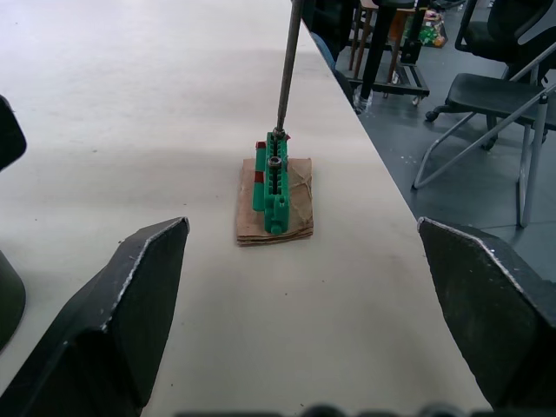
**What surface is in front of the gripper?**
It is a pale, smooth tabletop.

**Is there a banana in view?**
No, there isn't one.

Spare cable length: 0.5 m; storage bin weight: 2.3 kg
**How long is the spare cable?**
The spare cable is 0.5 m long.

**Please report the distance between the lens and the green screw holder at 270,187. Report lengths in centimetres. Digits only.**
12.3

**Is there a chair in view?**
Yes, at the right.

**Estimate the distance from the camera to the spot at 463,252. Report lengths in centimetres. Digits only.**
7.9

